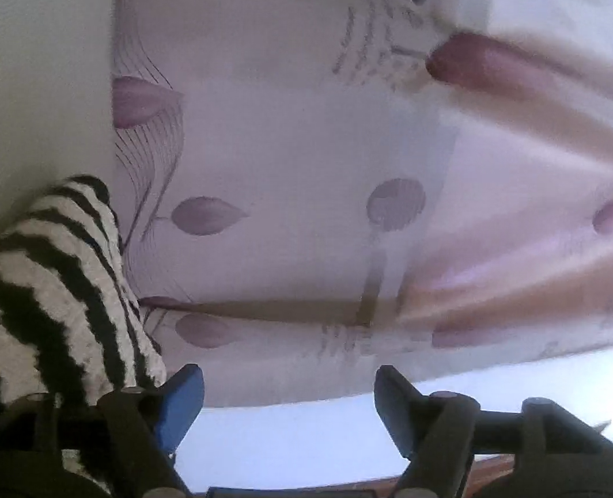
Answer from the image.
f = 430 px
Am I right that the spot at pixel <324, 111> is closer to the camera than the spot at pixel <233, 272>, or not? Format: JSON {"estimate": true}
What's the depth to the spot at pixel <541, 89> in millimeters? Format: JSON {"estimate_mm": 392}
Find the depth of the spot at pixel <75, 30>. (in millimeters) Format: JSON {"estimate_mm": 231}
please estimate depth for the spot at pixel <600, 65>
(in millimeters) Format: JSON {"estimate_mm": 387}
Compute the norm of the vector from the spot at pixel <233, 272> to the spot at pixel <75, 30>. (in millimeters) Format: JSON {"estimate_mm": 364}
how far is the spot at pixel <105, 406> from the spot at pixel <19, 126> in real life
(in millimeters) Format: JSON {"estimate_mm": 156}
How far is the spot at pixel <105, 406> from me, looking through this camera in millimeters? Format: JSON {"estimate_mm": 85}
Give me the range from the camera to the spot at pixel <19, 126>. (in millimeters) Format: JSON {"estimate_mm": 166}
